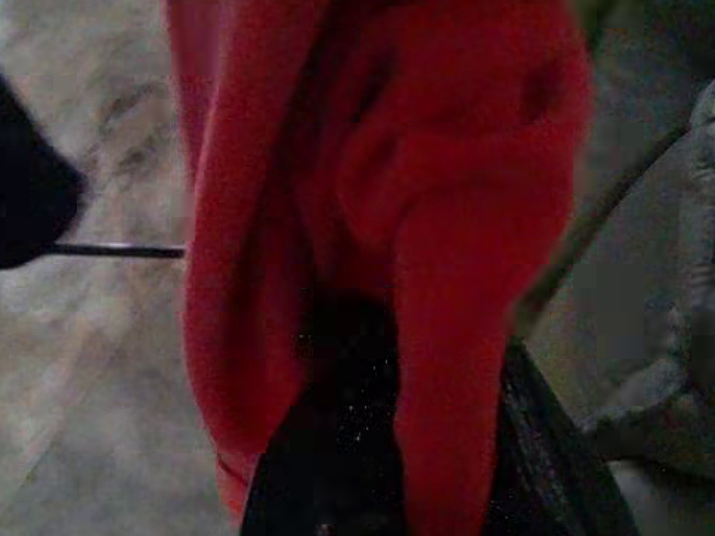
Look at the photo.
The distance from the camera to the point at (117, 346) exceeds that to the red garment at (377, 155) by 63.4 cm.
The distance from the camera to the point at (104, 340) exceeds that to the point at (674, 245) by 43.1 cm.
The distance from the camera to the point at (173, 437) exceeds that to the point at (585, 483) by 59.7 cm.
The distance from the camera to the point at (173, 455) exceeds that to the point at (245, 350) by 55.9 cm.
